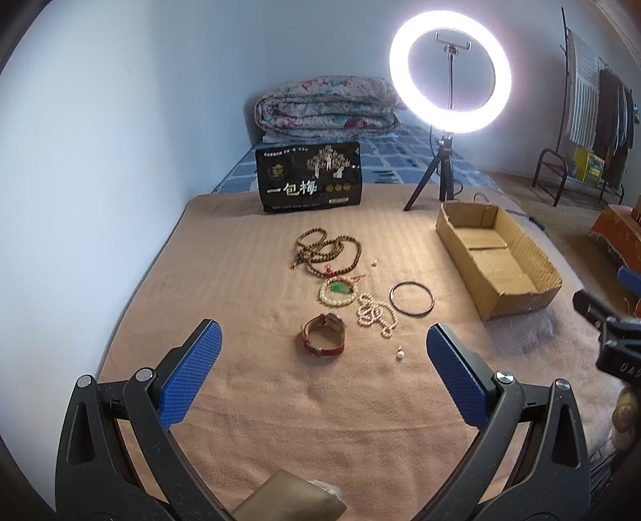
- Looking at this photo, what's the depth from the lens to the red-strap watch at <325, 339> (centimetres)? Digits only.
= 31.4
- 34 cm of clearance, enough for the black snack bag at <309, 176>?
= yep
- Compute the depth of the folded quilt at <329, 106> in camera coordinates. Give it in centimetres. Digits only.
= 102.7
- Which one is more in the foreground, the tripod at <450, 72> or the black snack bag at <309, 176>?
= tripod
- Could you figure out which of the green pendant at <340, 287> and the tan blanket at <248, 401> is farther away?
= green pendant
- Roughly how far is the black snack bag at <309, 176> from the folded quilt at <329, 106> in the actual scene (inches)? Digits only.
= 28.5
